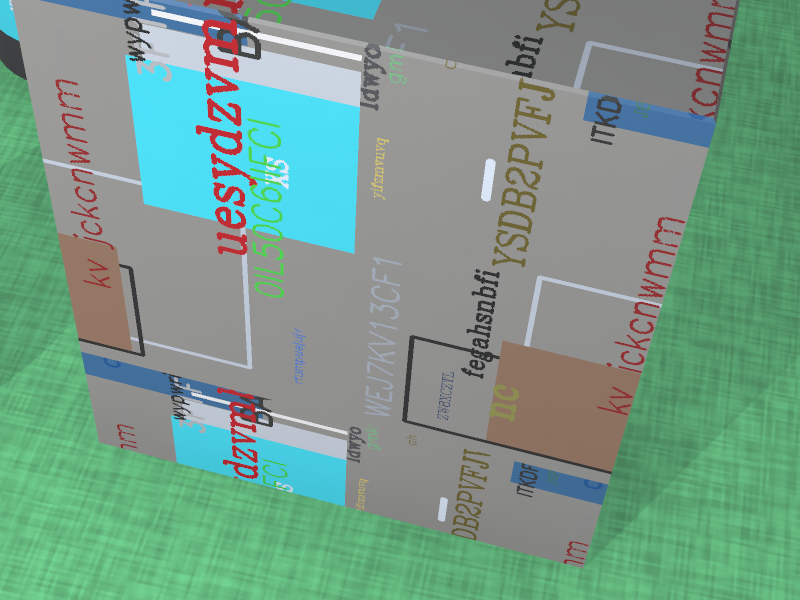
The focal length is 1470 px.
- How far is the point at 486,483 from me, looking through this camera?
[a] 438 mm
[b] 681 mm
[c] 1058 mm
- [a]
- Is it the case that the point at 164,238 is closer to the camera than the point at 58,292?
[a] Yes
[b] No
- [a]
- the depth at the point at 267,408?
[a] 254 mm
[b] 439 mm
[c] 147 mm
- [b]
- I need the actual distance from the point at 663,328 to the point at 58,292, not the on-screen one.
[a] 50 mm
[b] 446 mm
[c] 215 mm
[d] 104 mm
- [c]
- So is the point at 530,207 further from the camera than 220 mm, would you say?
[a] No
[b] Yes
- [b]
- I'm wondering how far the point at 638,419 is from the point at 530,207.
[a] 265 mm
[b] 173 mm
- [b]
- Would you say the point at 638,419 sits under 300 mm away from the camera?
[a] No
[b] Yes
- [a]
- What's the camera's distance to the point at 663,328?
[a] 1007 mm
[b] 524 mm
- [b]
